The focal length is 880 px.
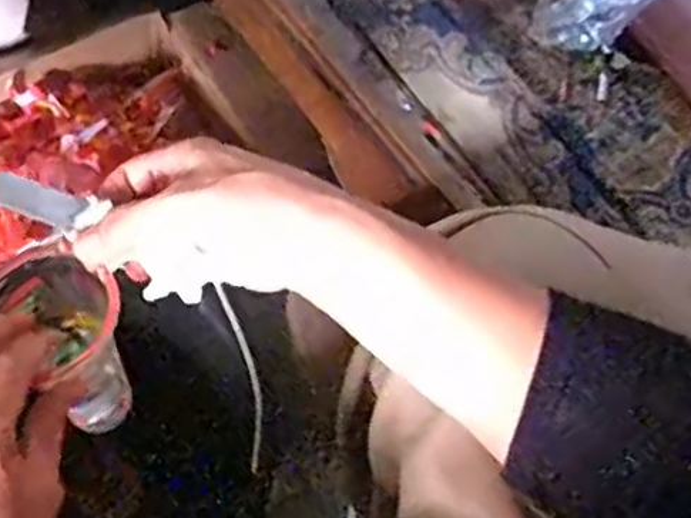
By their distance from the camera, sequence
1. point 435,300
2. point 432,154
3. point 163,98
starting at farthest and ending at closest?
point 163,98 > point 432,154 > point 435,300

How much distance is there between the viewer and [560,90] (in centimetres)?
65.8

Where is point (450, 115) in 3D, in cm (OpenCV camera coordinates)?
(7.6, -10.8, 67.3)

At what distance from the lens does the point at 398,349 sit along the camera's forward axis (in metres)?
0.415

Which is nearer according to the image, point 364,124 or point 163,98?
point 364,124

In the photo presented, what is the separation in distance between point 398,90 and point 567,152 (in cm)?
13.6

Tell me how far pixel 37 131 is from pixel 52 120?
0.019 m

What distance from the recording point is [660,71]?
656 millimetres

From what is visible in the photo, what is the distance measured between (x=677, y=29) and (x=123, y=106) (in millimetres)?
508

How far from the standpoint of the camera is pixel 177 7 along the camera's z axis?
874mm

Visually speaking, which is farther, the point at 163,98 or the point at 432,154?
the point at 163,98

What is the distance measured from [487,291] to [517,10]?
33.8cm

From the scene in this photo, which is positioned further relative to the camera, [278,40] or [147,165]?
[278,40]

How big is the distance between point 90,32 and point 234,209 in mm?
595

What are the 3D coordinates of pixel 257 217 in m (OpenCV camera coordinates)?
(-0.040, -0.019, 0.391)

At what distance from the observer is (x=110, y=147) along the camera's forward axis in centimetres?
80.9

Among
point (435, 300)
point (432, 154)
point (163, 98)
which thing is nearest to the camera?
point (435, 300)

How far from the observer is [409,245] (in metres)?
0.391

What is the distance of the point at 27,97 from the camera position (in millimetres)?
854

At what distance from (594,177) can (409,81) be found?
15.2 centimetres

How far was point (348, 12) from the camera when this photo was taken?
2.290 feet

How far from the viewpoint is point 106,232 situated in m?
0.403

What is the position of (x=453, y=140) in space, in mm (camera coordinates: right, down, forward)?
(79, -90, 678)
